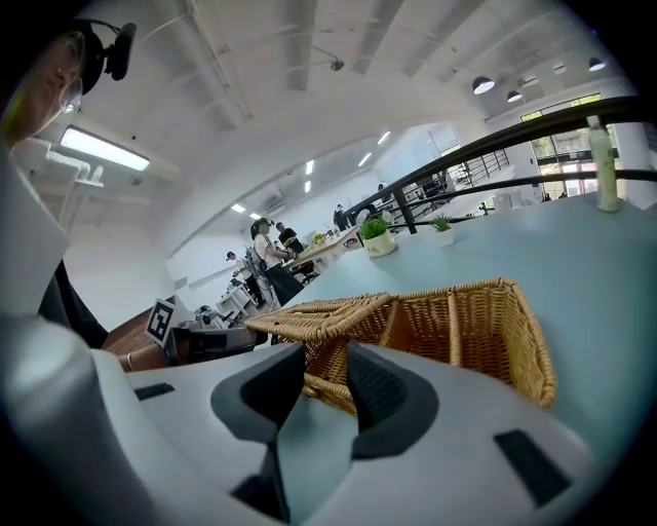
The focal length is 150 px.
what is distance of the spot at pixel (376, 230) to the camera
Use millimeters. 552 millimeters.
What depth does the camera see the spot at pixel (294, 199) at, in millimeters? 4899 millimeters.
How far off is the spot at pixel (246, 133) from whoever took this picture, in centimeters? 201.5 centimeters.
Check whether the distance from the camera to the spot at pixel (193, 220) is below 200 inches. Yes.
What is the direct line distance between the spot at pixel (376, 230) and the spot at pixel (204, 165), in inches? 125.4 inches.
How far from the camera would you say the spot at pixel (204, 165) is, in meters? 2.005 meters.
